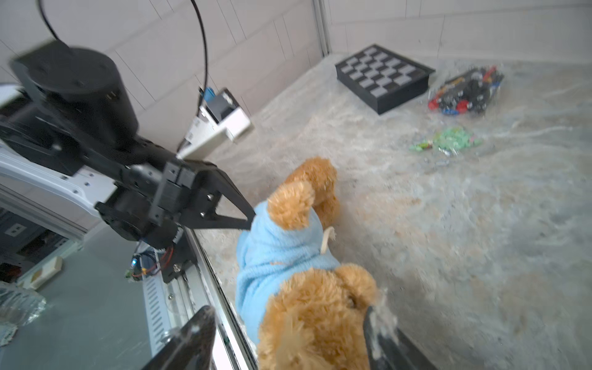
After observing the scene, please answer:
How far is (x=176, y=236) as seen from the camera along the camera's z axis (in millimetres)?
453

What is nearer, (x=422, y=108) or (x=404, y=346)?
(x=404, y=346)

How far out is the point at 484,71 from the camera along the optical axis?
0.382 m

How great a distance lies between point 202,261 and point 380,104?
0.488 m

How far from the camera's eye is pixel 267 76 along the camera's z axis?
0.744 metres

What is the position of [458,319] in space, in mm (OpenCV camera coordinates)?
(194, 125, 232)

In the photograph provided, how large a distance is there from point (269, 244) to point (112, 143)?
0.578ft

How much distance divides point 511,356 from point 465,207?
16.6 centimetres

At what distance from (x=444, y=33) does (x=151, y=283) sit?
855mm

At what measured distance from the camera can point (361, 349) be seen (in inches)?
5.27

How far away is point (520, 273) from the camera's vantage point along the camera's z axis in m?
0.236

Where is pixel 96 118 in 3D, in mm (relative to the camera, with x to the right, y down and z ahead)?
(-161, -66, 178)

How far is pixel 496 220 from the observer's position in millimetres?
274

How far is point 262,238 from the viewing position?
0.655 ft

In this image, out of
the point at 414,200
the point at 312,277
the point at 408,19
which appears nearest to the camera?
the point at 312,277

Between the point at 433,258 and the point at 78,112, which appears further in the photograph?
the point at 433,258

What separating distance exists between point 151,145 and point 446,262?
385mm

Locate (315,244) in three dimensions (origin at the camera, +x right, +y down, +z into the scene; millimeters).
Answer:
(30, 42, 205)

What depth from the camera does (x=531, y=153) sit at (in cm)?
30.7

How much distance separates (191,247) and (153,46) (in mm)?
509

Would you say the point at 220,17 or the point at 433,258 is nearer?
the point at 433,258

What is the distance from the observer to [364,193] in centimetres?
37.0

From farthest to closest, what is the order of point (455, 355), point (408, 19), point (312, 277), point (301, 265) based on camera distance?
point (408, 19)
point (455, 355)
point (301, 265)
point (312, 277)
